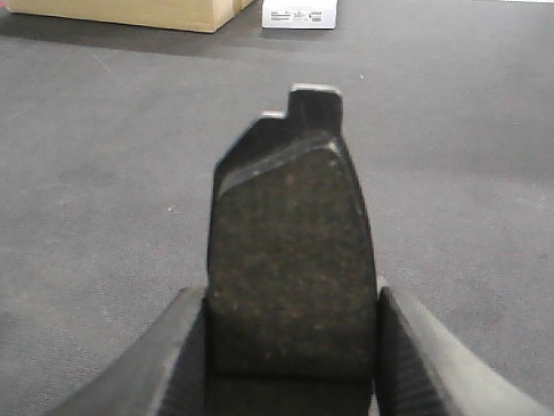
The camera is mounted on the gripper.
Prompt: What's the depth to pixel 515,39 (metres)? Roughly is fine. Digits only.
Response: 1.00

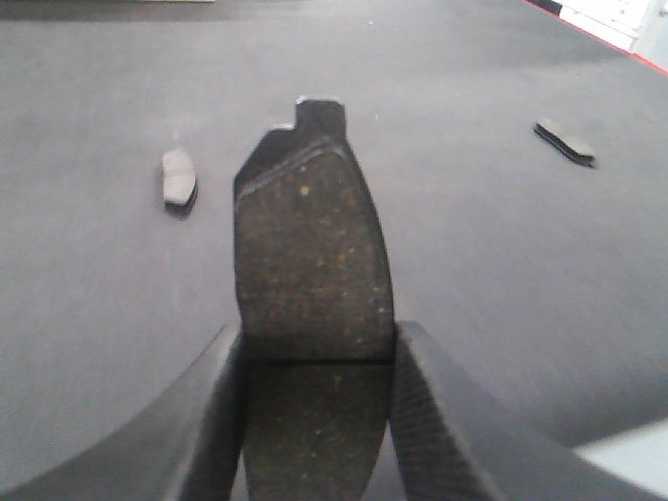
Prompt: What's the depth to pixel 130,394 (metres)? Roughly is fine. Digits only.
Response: 0.37

